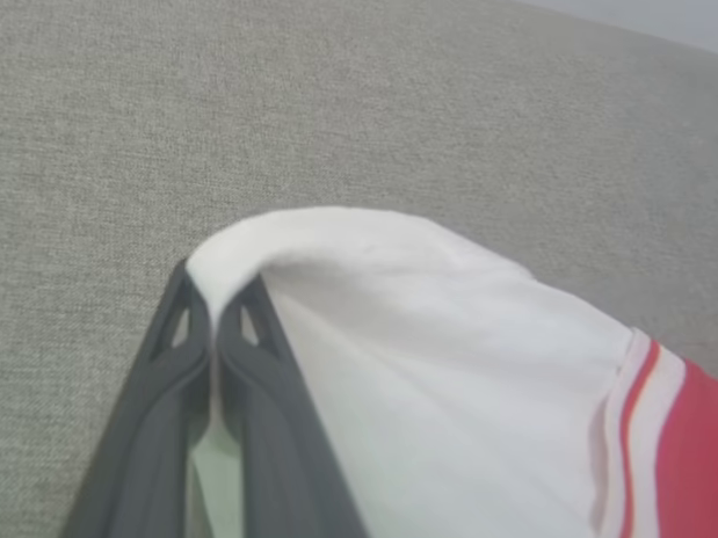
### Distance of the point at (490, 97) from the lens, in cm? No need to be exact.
29cm

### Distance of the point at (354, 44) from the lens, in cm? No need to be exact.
28cm

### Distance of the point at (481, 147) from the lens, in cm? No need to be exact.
27cm

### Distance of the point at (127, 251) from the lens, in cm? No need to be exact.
17cm

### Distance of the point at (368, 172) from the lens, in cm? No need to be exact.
23cm

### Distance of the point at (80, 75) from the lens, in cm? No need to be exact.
20cm

